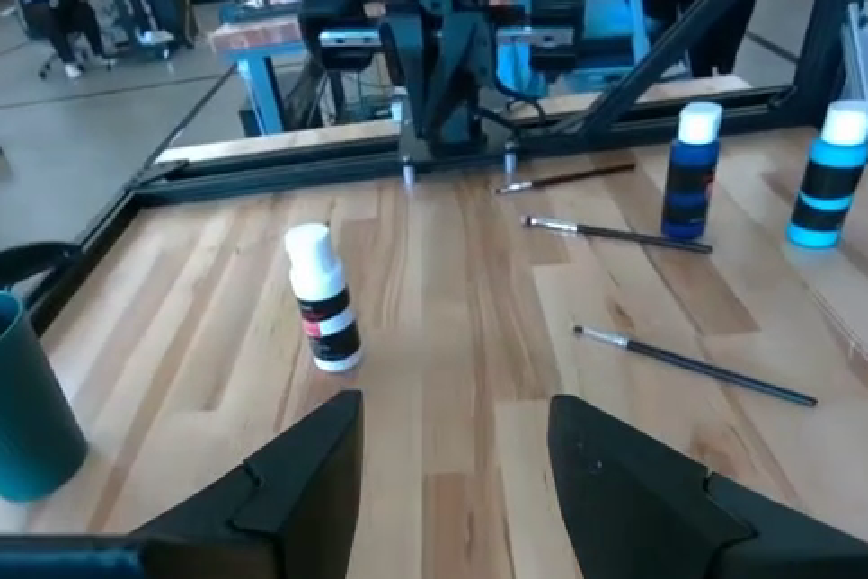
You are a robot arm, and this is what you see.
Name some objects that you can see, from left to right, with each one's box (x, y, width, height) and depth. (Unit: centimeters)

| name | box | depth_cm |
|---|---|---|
| white paint bottle | [284, 223, 79, 149] | 35.2 |
| dark blue paint bottle | [661, 102, 61, 137] | 42.3 |

